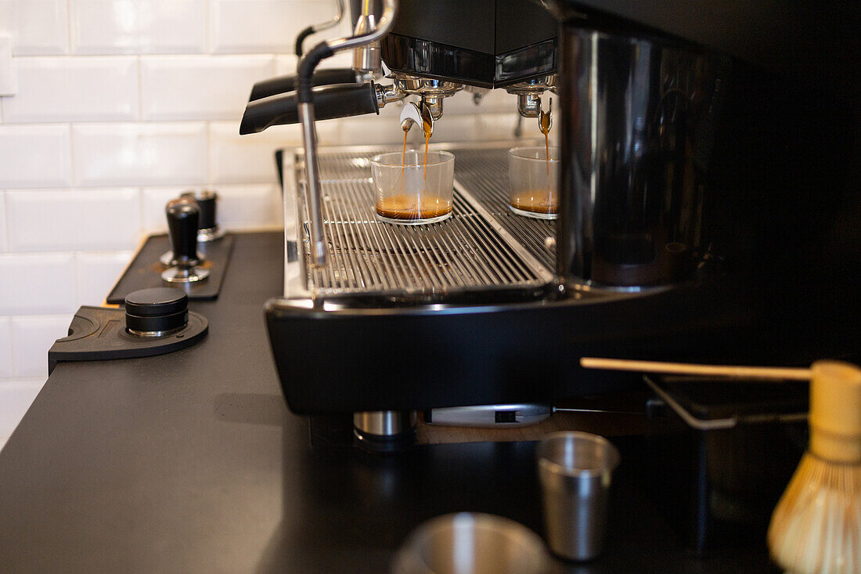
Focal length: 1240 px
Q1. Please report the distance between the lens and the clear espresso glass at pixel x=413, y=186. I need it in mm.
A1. 1118mm.

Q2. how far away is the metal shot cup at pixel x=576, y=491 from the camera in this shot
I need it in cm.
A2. 83.8cm.

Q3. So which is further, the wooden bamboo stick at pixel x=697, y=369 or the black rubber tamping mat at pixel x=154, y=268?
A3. The black rubber tamping mat.

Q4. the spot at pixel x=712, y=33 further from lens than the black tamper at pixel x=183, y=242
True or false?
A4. False.

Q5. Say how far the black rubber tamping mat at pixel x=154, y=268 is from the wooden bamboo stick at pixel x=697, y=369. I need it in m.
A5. 0.728m.

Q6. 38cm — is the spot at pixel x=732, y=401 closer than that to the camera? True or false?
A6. False.

